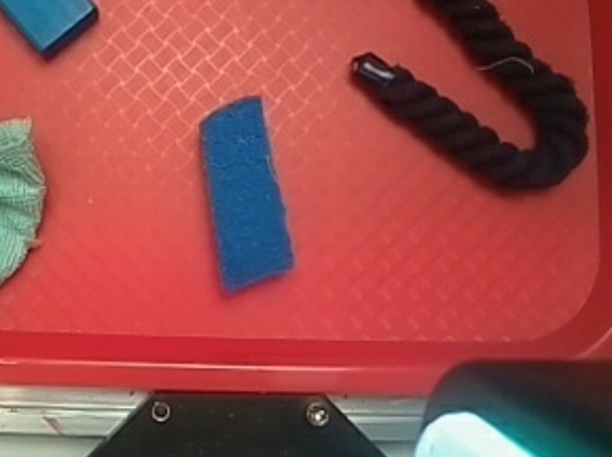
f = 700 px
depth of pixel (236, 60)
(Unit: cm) About 31.0 centimeters from the camera.
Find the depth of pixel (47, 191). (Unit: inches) I'd estimate 11.5 inches.
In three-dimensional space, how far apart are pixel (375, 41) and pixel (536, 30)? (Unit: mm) Looks like 75 millimeters.
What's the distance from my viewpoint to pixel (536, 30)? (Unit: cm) 33.9 centimeters from the camera.
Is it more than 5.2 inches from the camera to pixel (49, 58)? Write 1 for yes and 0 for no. 1
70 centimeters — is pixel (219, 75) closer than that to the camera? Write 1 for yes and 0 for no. 1
